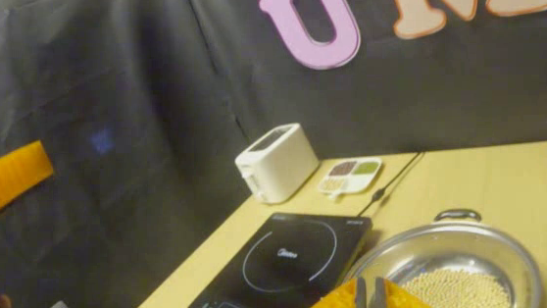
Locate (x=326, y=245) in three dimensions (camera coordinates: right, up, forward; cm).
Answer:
(8.8, -18.5, 53.2)

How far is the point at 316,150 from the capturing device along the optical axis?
994 millimetres

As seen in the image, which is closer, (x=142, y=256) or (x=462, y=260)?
(x=462, y=260)

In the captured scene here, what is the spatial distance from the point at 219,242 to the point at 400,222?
0.481 meters

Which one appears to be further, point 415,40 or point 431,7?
point 415,40

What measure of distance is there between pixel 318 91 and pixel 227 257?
55.2 cm

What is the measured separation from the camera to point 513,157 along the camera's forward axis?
1.871ft

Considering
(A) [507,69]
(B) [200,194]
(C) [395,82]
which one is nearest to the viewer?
(A) [507,69]

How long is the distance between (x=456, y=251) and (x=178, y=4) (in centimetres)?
110.0

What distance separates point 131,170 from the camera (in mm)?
940

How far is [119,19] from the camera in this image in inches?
32.87

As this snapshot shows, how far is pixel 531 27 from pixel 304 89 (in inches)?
24.61

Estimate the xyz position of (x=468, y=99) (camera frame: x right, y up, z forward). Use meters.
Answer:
(0.442, 0.148, 0.615)

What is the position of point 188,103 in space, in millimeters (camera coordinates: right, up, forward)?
(-287, 182, 1003)

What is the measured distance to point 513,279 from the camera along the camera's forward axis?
0.298 metres

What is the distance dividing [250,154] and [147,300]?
1.739 ft

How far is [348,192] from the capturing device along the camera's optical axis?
74.8 cm

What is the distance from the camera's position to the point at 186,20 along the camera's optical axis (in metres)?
0.958

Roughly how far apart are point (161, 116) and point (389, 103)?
2.242 ft

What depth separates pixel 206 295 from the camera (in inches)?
20.57

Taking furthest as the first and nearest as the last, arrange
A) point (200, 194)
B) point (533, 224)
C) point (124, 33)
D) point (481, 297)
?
point (200, 194)
point (124, 33)
point (533, 224)
point (481, 297)

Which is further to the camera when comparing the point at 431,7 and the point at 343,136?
the point at 343,136

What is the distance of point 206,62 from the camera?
102.1 centimetres
